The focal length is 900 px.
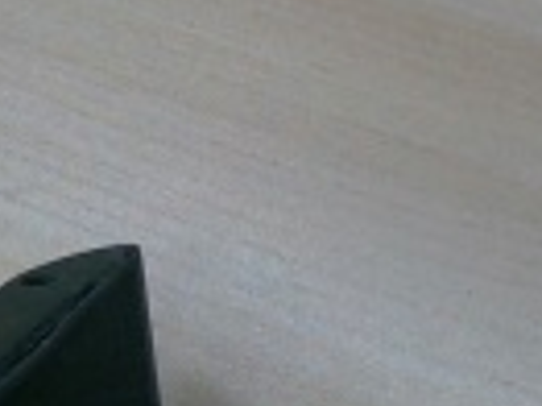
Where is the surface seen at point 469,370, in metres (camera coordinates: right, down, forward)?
(0.023, 0.019, 0.101)

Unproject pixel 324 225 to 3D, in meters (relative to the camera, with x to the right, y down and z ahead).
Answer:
(0.007, 0.003, 0.114)

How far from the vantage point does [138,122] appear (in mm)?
127

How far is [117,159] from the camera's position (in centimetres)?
12.5

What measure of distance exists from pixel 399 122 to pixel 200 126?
26 mm

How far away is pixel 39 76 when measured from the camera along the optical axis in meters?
0.134

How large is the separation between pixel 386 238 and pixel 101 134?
41 mm

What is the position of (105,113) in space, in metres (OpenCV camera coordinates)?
(-0.021, -0.012, 0.129)

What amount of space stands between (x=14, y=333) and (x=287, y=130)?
0.055 meters

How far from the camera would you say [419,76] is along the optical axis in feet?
0.399

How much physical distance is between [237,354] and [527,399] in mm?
34

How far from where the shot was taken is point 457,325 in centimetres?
10.4

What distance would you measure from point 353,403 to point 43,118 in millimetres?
59

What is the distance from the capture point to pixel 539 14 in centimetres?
12.3

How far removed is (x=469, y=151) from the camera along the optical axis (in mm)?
115

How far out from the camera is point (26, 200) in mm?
124

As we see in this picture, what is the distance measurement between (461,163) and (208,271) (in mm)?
34

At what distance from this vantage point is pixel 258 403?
0.104 meters
